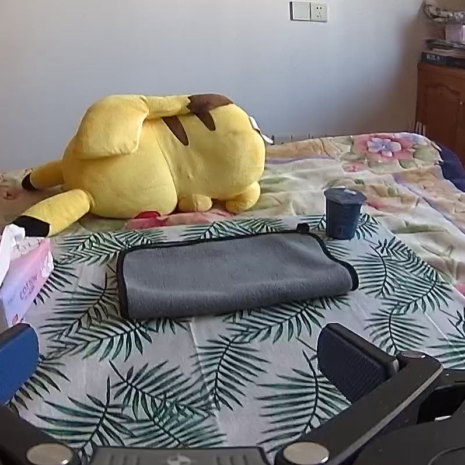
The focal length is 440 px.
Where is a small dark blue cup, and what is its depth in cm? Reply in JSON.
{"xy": [343, 212], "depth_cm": 61.1}
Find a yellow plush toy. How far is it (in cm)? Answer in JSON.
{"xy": [165, 164], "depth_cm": 75.8}
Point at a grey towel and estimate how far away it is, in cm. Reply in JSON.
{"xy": [233, 275], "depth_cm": 53.3}
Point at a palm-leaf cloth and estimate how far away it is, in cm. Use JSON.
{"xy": [236, 383], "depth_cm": 37.7}
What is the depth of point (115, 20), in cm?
153.2
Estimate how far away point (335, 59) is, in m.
1.67
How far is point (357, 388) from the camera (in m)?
0.10
